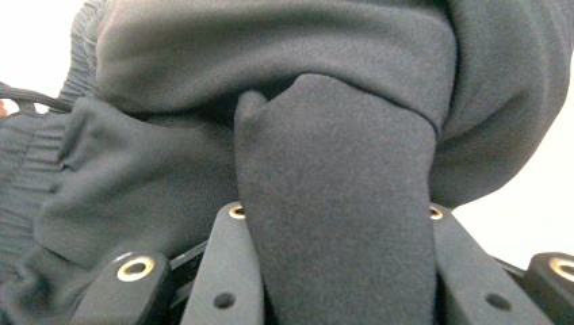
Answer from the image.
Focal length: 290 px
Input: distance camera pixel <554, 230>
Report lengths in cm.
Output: Pixel <554, 230> sits about 23.4 cm away.
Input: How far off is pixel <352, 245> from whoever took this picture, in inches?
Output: Close to 2.4 in.
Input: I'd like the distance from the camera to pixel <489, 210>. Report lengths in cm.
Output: Close to 23.4 cm.
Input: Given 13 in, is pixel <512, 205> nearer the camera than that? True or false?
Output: True
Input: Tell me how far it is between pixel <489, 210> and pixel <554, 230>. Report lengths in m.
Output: About 0.054 m.
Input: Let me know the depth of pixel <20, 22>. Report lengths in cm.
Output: Depth: 25.7 cm.
